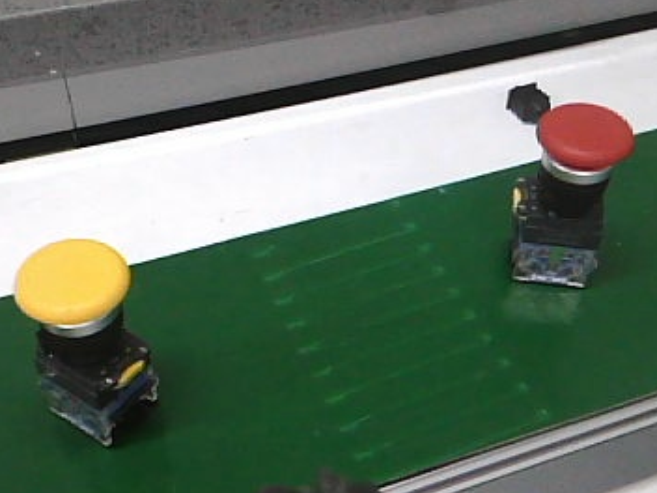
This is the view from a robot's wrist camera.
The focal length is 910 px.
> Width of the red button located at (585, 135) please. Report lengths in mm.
Just about 36 millimetres.
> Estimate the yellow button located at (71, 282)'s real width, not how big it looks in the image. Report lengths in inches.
I'd say 1.4 inches.
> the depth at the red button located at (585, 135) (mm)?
I'd estimate 360 millimetres.
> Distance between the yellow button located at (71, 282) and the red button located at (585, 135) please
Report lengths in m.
Around 0.204 metres, point to point.
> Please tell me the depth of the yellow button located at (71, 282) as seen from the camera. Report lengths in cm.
Somewhere near 30.2 centimetres.
